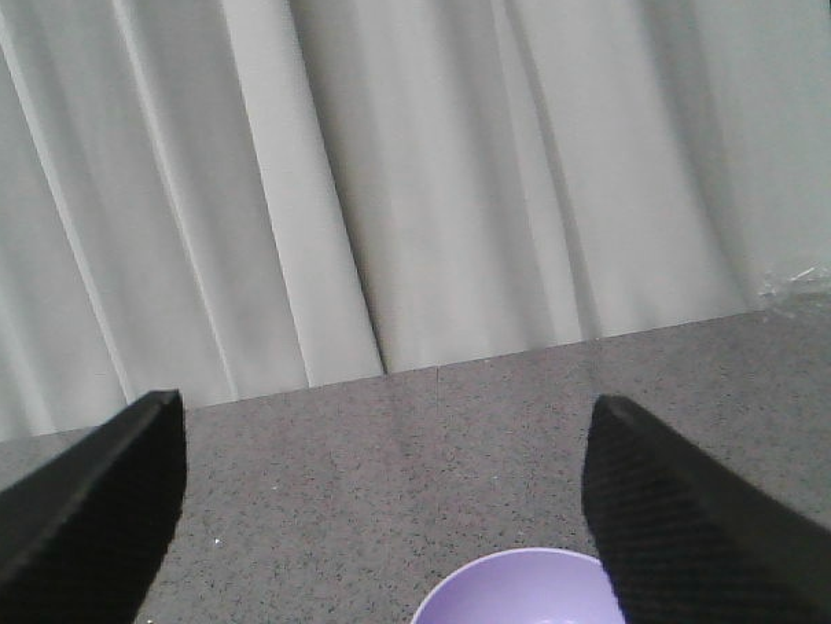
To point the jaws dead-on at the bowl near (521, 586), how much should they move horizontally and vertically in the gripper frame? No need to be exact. right by 8 centimeters / down by 25 centimeters
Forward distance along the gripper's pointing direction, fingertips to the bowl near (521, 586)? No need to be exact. 21 centimeters
